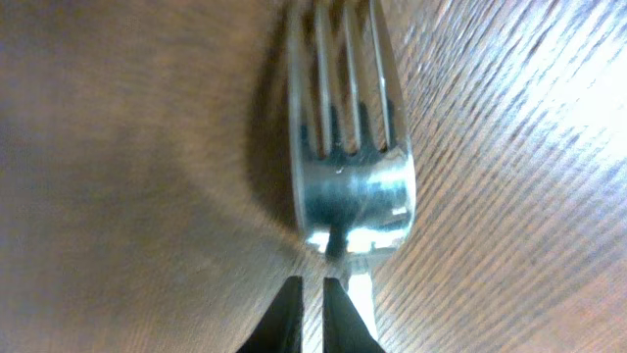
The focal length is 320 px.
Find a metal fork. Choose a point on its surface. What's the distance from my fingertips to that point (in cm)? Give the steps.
Where the fingertips would meet: at (309, 292), depth ≈ 9.5 cm
Metal fork: at (354, 186), depth ≈ 7.4 cm
Forward = object depth - fingertip depth = 7.4 - 9.5 = -2.1 cm
Right of the fingertips ≈ 1.0 cm
Down from the fingertips ≈ -3.2 cm
Straight-line distance = √(forward² + right² + down²) = √((-2.1)² + 1.0² + (-3.2)²) = 4.0 cm
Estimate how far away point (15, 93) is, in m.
0.076
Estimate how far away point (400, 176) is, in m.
0.075
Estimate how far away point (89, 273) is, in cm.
10.2
